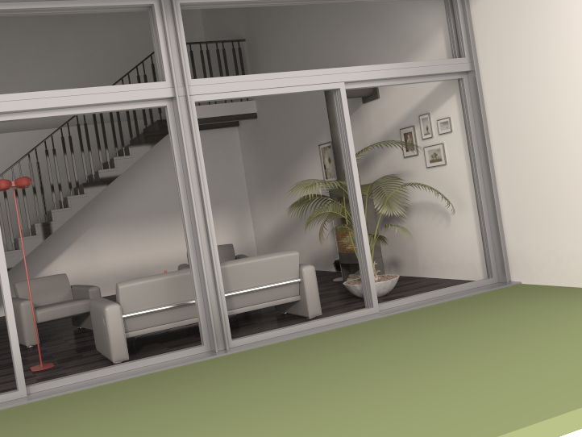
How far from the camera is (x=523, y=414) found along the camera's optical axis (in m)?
3.58

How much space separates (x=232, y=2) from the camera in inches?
249

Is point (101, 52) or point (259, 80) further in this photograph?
point (101, 52)

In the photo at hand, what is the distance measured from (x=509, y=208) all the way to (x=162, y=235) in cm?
710

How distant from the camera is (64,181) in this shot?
476 inches

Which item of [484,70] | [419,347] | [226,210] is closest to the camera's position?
[419,347]

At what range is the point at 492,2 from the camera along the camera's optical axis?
7.10 metres

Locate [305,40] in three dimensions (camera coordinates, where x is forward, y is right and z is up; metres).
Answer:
(10.62, 0.21, 2.65)

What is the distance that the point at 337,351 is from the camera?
552 centimetres

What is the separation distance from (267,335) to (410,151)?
342cm

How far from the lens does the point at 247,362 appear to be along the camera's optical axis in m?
5.60

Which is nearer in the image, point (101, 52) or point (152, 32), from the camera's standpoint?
point (152, 32)

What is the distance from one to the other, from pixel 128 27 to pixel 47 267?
4963mm

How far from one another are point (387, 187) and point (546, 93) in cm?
241

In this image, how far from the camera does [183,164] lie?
6.08 m

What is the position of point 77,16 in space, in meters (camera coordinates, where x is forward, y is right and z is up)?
(13.27, -4.03, 3.81)

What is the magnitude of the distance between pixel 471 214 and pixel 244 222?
628 centimetres

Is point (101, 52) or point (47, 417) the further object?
point (101, 52)

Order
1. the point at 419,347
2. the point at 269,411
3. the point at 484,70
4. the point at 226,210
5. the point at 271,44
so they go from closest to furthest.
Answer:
the point at 269,411 → the point at 419,347 → the point at 484,70 → the point at 271,44 → the point at 226,210

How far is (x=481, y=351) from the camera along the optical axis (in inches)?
193

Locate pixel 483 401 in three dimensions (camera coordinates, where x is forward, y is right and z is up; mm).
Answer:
(3872, 1022, -972)

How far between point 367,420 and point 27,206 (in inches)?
333

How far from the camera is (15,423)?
4.77m
